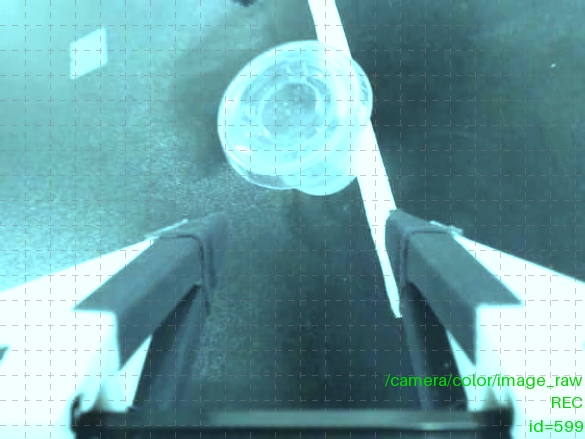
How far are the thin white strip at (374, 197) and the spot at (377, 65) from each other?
About 4.9 centimeters apart.
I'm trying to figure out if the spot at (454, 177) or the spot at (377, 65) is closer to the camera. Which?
It's the spot at (454, 177).
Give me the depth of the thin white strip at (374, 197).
17.6 centimeters from the camera.
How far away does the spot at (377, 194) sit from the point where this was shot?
I'd say 17.6 centimeters.
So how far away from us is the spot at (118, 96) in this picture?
Around 23.4 centimeters.
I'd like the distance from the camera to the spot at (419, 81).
Looks like 18.6 centimeters.
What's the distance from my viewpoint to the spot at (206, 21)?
Somewhere near 23.0 centimeters.
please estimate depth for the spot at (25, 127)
Estimated at 24.8 centimeters.
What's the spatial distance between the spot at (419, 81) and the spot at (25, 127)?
About 16.6 centimeters, straight-line.
